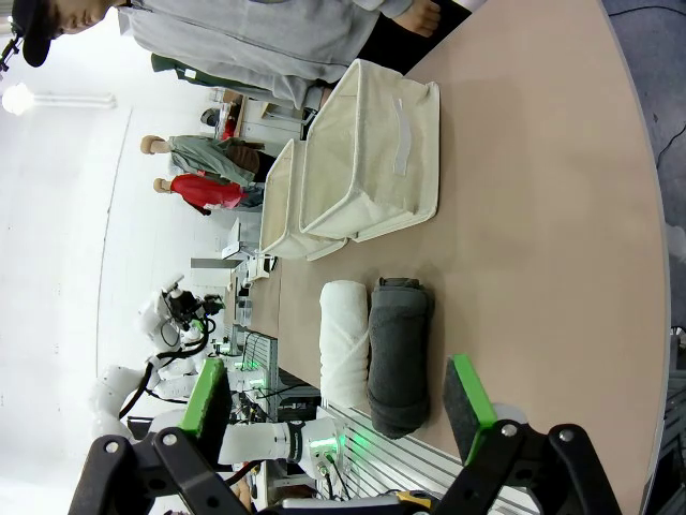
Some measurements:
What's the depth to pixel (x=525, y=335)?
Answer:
0.36 m
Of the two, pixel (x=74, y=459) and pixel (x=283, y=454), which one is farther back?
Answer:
Pixel (x=74, y=459)
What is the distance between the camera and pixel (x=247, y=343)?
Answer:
2.99 m
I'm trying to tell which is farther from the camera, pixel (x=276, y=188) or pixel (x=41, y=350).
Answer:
Pixel (x=41, y=350)
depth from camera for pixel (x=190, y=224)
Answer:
5.44 m
